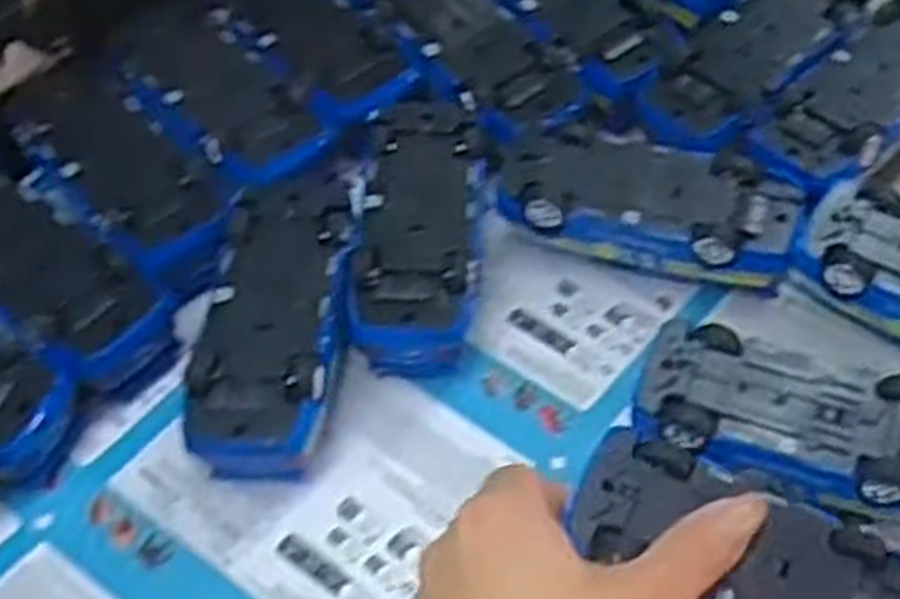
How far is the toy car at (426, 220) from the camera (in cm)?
50.6
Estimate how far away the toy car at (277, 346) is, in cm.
47.8
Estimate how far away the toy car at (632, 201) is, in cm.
51.1
